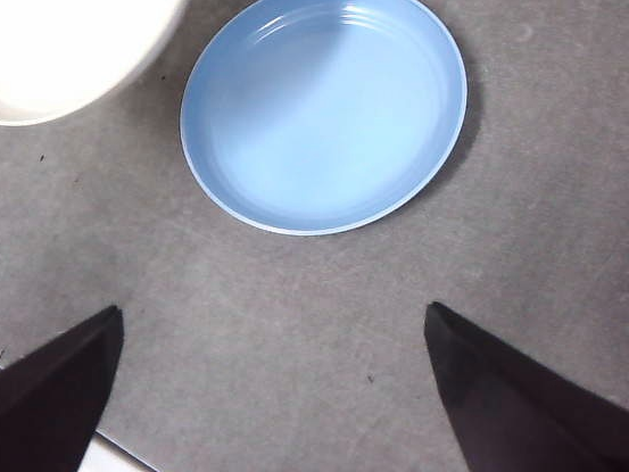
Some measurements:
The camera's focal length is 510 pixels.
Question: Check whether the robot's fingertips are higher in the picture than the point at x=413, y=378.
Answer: yes

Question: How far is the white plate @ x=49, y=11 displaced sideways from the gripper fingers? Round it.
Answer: left: 15 centimeters

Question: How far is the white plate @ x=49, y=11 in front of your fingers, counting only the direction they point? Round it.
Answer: 27 centimeters

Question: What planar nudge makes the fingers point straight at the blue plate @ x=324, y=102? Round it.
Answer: right: 4 centimeters, up: 0 centimeters

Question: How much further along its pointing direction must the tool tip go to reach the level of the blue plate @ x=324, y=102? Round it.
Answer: 27 centimeters

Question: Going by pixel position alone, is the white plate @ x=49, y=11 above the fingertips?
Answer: yes

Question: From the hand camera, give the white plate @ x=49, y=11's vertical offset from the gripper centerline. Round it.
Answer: up: 6 centimeters

